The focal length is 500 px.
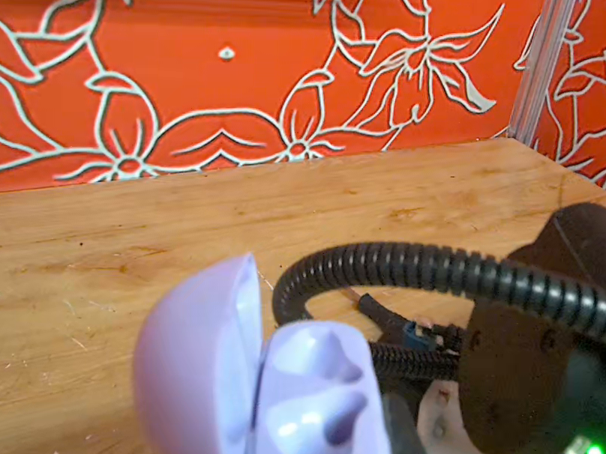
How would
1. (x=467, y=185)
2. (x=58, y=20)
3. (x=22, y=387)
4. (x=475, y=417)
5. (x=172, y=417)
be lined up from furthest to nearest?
1. (x=467, y=185)
2. (x=58, y=20)
3. (x=22, y=387)
4. (x=475, y=417)
5. (x=172, y=417)

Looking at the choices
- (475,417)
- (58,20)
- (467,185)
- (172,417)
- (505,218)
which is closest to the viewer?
(172,417)

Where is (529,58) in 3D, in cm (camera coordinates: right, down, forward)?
(40.8, -28.5, 86.0)

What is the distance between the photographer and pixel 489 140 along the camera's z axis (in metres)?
0.858

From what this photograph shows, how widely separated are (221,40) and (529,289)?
0.561 metres

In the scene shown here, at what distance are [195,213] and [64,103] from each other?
187 mm

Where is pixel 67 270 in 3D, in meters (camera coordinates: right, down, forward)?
(-0.206, 0.031, 0.459)

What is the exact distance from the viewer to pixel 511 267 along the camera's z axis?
0.346 feet

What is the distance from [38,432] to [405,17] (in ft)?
2.052

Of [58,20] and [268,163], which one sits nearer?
[58,20]

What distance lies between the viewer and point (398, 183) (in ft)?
2.225

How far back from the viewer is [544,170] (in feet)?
2.569

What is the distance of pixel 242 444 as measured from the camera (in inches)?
2.91

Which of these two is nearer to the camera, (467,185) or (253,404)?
(253,404)

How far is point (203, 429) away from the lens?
70 millimetres

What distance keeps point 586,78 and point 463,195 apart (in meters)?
0.353

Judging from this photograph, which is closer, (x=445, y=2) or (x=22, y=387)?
(x=22, y=387)

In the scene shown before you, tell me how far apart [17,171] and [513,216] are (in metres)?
0.596

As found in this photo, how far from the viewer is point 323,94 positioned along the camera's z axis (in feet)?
2.301

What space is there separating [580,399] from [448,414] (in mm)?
117

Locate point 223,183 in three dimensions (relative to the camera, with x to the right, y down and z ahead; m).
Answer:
(-0.096, -0.053, 0.616)

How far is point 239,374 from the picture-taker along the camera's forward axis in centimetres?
7.6

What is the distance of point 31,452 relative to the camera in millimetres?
329
